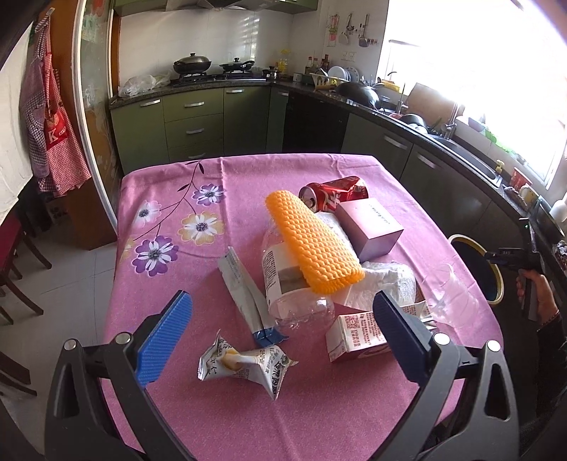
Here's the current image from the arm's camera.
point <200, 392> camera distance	154 millimeters
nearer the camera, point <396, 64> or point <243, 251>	Point <243, 251>
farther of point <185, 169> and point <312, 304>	Point <185, 169>
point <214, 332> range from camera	205 millimeters
